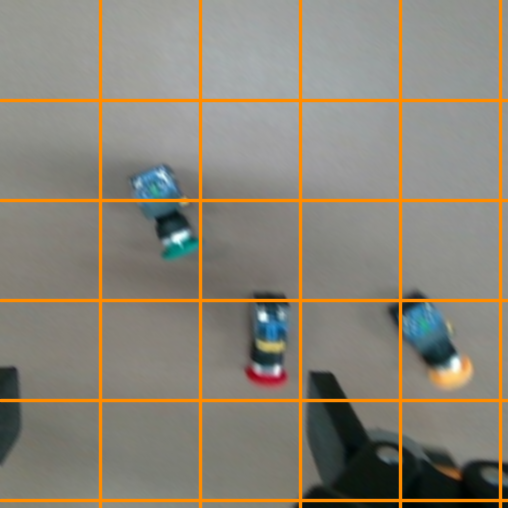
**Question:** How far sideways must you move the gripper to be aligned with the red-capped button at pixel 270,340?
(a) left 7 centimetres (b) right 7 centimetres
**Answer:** (b)

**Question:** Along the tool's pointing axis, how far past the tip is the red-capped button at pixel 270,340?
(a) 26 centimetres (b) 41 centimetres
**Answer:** (a)

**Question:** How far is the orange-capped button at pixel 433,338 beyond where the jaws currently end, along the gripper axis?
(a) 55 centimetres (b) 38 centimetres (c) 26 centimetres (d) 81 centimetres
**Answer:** (c)

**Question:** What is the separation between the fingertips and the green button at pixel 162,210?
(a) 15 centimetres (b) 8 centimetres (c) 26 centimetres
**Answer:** (c)

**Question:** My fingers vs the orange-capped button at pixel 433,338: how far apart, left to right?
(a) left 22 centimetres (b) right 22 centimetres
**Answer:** (b)

